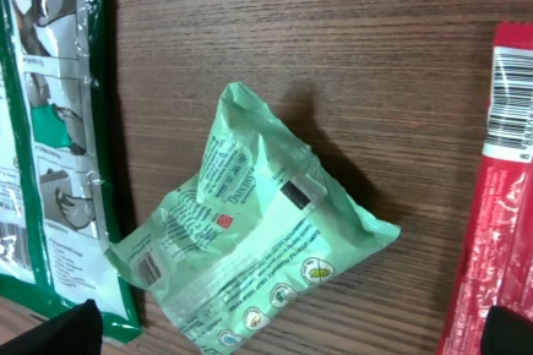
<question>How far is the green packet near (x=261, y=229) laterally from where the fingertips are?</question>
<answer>Should be 12 mm to the left.</answer>
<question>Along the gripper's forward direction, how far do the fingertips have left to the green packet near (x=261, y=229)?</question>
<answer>About 56 mm along the axis.</answer>
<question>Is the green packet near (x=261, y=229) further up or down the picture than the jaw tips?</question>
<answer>In the picture, the green packet near (x=261, y=229) appears further up.</answer>
